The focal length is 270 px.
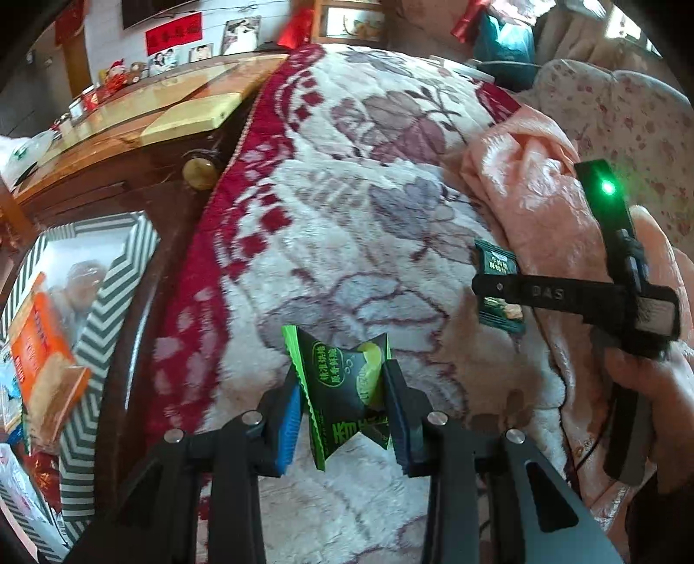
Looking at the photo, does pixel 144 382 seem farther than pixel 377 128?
No

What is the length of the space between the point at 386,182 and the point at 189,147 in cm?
39.1

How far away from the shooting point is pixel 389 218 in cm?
24.5

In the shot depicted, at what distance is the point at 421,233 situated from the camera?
242 millimetres

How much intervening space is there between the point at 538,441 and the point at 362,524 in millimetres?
155

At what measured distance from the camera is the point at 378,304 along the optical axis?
0.635 ft

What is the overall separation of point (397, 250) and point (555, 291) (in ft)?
0.444

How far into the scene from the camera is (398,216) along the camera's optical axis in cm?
24.8

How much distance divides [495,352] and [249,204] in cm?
26.2

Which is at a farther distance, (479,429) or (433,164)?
(433,164)

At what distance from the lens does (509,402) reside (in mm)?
157

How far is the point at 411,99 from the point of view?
31.0cm

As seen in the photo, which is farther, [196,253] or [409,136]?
[409,136]

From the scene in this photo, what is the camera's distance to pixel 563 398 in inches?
6.76

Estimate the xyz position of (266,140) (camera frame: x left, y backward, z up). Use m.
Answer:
(0.109, -0.318, 0.225)

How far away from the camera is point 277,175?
269mm

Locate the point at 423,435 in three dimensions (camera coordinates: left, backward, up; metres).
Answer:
(-0.024, -0.070, -0.041)
